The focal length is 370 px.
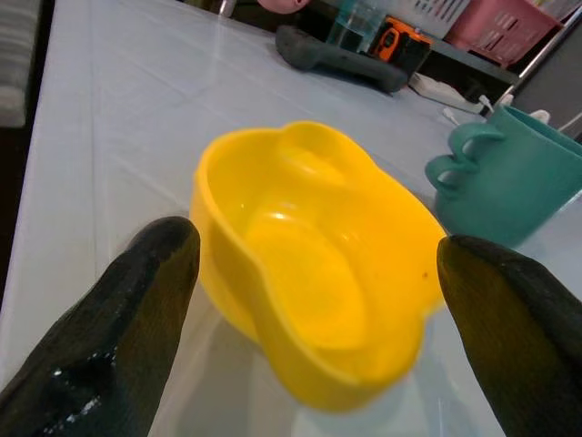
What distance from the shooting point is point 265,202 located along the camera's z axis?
0.643ft

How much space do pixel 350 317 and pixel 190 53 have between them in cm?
31.5

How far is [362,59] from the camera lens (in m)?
0.508

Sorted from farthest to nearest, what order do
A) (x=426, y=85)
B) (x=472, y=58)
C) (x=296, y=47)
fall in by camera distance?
1. (x=472, y=58)
2. (x=426, y=85)
3. (x=296, y=47)

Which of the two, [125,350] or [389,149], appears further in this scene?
[389,149]

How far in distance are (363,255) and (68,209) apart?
0.143 metres

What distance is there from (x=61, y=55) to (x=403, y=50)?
502 mm

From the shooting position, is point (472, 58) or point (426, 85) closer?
point (426, 85)

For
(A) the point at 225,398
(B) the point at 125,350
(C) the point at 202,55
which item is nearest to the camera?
(B) the point at 125,350

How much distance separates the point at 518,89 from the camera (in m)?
0.946

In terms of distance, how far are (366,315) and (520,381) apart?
11.3 cm

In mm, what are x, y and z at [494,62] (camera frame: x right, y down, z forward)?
(464, -364, 857)

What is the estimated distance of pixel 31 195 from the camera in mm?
161

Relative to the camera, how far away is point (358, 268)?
19.7 cm

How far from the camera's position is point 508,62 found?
87.6cm

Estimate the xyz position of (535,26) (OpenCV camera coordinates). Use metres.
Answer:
(0.523, -0.418, 0.803)

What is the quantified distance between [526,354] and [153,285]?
0.229 feet

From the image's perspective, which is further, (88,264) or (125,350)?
(88,264)

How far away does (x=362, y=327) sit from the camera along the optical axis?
0.174 metres

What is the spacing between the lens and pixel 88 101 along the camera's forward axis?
0.765 ft

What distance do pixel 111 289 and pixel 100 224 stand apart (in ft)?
0.365

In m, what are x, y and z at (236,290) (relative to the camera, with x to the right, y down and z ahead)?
(-0.019, 0.023, 0.118)

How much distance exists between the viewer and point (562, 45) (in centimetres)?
86.5
